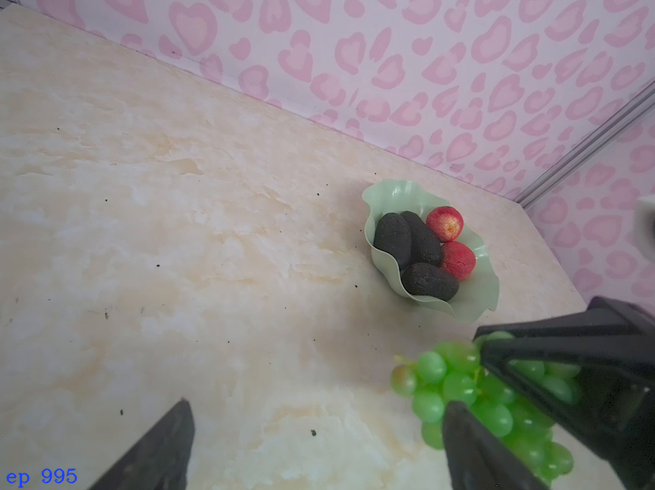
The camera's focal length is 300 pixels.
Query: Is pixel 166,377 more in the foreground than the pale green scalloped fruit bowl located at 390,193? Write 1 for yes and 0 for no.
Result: 1
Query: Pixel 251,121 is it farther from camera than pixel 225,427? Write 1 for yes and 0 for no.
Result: 1
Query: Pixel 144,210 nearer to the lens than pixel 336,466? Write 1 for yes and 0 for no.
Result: 0
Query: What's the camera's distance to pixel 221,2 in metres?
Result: 0.473 m.
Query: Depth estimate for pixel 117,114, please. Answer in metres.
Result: 0.380 m.
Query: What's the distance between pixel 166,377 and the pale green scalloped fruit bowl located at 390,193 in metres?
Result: 0.369 m.
